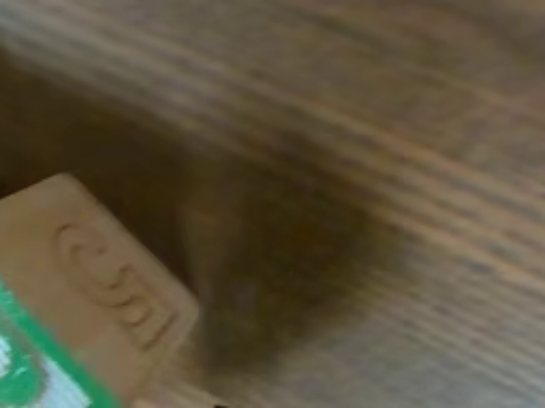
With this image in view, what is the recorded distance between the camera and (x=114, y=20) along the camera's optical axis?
0.093 meters

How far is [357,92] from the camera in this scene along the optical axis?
9.0 centimetres

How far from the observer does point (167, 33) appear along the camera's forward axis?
0.093 m

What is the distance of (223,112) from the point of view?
9.4 cm

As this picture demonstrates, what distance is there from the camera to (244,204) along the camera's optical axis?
0.317 feet

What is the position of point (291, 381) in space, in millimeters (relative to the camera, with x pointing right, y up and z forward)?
(2, -26, 103)

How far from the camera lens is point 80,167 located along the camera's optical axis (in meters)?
0.100

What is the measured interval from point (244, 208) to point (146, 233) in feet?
0.051

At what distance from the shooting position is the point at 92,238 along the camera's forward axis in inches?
3.71

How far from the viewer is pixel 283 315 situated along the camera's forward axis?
10.0 cm

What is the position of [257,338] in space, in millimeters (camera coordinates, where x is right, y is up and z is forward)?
(-2, -20, 102)

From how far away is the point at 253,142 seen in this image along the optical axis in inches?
3.71

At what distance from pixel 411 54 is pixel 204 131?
0.027 metres

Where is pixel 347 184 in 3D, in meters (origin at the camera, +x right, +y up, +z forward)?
(0.009, 0.002, 0.093)

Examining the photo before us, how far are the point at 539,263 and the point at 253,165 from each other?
3.7cm
